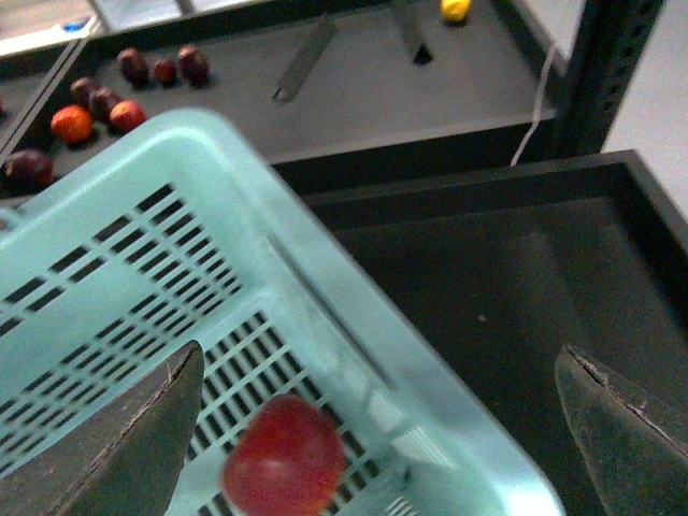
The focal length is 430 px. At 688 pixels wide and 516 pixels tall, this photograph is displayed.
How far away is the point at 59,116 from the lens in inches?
39.41

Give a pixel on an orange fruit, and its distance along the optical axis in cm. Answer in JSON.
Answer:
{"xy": [72, 123], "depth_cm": 100.2}

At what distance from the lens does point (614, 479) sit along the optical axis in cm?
8.1

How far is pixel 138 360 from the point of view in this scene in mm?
348

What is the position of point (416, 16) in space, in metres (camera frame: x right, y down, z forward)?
(0.195, -0.663, 1.142)

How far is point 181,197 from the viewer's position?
26.6 cm

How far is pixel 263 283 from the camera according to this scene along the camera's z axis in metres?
0.371

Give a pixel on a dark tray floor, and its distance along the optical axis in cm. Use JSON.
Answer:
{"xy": [516, 301], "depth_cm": 59.6}

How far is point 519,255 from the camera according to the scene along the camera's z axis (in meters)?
0.640

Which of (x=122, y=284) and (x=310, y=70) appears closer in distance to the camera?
(x=122, y=284)

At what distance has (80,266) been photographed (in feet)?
0.841

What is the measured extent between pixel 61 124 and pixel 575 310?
113.4cm

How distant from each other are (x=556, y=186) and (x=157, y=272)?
598 millimetres

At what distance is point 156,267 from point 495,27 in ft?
3.497

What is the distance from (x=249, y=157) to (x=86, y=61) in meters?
1.331

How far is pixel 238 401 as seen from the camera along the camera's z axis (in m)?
0.365

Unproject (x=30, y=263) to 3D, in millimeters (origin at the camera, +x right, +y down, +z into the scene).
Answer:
(-173, 0, 234)

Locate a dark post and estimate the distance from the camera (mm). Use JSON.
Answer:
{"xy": [607, 66], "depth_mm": 544}

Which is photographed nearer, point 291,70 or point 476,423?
point 476,423

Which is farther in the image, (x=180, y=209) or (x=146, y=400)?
(x=180, y=209)
